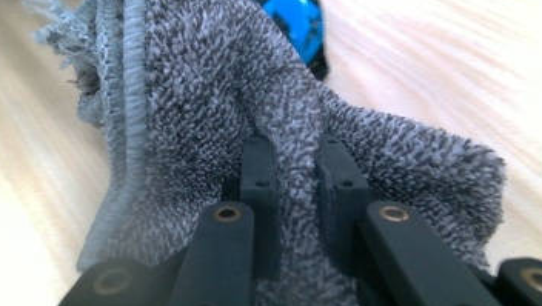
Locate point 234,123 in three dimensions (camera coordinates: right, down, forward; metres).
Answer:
(-0.010, -0.008, 0.090)

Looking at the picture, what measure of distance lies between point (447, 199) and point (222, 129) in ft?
0.190

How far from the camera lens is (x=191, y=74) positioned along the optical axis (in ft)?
0.270

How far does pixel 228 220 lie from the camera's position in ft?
0.212

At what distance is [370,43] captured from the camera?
0.147m

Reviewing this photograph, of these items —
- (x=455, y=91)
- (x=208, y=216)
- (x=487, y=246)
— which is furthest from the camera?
(x=455, y=91)

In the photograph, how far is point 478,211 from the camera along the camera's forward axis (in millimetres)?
81

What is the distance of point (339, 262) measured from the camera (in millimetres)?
76

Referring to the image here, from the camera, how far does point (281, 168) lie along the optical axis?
8.3cm

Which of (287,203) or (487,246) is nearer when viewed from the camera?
(287,203)

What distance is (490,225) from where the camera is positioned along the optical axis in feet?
0.271

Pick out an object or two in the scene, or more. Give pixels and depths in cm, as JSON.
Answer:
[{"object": "grey terry cloth", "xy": [244, 102], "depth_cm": 9.1}]

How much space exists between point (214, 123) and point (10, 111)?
0.373 ft

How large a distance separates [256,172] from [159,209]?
0.100ft

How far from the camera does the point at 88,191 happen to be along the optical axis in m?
0.126

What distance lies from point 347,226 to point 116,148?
58mm

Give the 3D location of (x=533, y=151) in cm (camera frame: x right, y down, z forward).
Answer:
(9.7, -0.1, 12.5)

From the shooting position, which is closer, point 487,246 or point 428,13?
point 487,246
